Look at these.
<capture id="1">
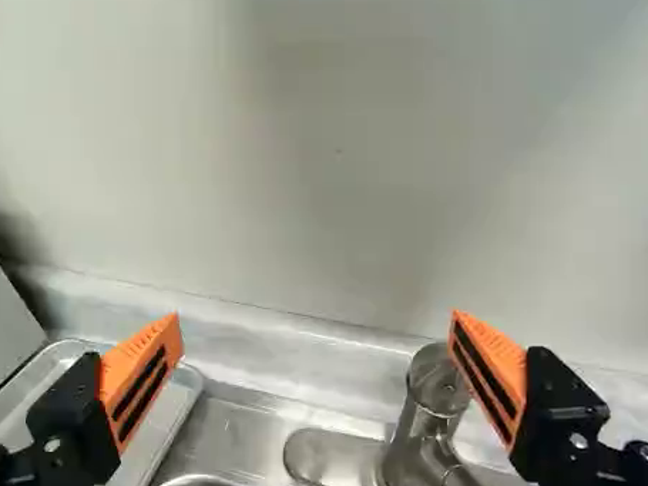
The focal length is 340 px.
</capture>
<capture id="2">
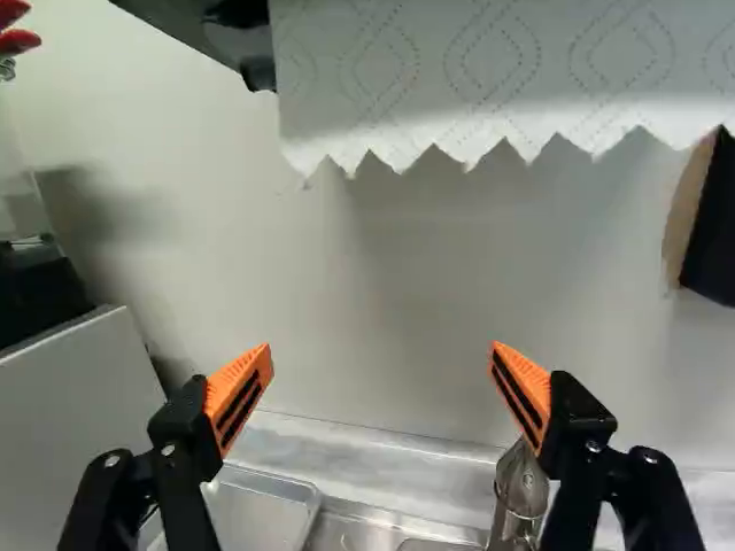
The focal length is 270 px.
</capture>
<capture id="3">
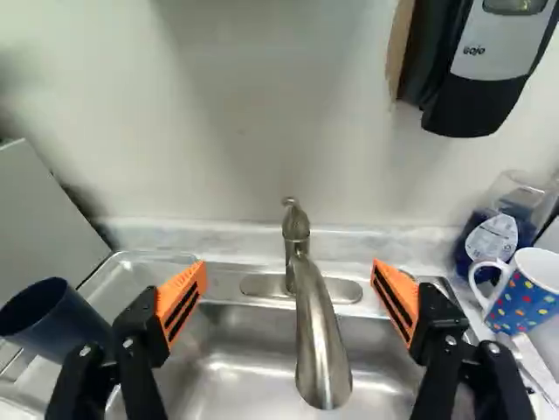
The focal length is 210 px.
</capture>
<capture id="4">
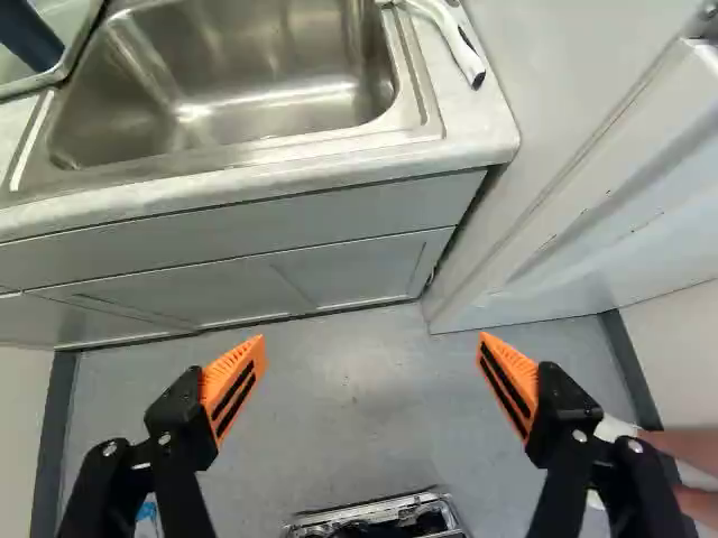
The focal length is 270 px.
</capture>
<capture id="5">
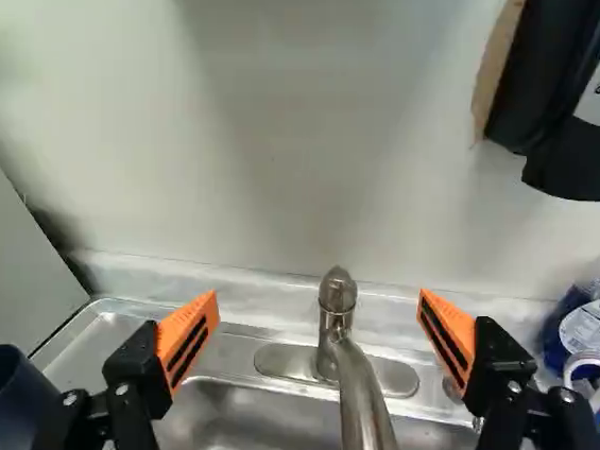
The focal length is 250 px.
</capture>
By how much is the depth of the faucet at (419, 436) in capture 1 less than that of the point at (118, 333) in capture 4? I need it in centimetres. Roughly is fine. 70 centimetres
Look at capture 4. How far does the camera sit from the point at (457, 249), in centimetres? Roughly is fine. Approx. 65 centimetres
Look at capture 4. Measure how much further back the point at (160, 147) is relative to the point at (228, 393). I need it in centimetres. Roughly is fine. Approx. 42 centimetres
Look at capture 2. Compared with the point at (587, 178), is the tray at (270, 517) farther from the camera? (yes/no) Yes
